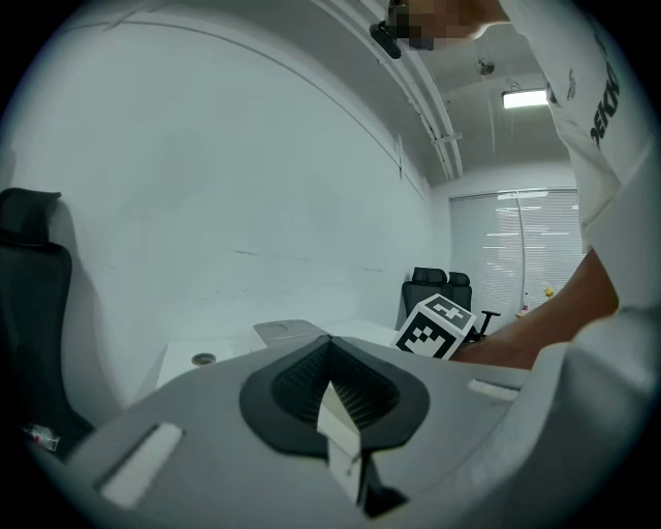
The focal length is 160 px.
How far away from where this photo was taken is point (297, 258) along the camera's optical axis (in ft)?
2.15

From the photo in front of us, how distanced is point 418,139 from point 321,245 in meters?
2.91

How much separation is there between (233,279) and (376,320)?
3.228 ft

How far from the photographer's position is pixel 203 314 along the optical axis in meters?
0.41

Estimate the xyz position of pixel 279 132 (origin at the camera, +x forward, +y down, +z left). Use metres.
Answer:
(0.565, -0.582, 0.231)

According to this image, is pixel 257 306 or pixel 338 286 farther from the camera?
pixel 338 286

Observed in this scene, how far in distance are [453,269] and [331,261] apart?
2.22 meters

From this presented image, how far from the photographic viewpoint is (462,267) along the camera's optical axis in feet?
6.31

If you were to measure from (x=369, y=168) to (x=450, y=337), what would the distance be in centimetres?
118.2

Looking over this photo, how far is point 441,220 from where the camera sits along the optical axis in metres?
2.17

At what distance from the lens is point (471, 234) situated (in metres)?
1.87

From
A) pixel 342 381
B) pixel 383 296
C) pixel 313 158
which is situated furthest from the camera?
pixel 383 296

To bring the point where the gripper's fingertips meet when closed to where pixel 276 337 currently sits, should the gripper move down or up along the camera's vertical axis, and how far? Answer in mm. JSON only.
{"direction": "down", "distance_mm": 151}

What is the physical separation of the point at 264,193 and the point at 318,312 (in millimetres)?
577

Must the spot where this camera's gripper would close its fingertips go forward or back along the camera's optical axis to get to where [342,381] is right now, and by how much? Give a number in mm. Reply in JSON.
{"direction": "back", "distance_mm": 25}

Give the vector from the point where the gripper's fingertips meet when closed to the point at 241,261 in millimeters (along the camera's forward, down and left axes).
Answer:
(393, -53, 322)

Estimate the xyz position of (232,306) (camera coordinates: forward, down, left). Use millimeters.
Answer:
(480, 155, 340)

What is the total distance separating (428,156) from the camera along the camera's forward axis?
92.29 inches

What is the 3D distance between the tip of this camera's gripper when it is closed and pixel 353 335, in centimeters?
61.2

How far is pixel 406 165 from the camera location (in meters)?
1.59

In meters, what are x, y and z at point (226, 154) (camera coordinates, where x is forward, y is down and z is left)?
(0.436, -0.390, 0.377)

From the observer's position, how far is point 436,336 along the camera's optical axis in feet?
0.47

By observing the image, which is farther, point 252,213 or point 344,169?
point 344,169

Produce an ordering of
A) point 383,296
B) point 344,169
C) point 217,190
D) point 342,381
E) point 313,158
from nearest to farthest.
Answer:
point 342,381 → point 217,190 → point 313,158 → point 344,169 → point 383,296

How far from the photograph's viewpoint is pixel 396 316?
132.6 centimetres

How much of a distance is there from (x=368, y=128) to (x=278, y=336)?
1523 mm
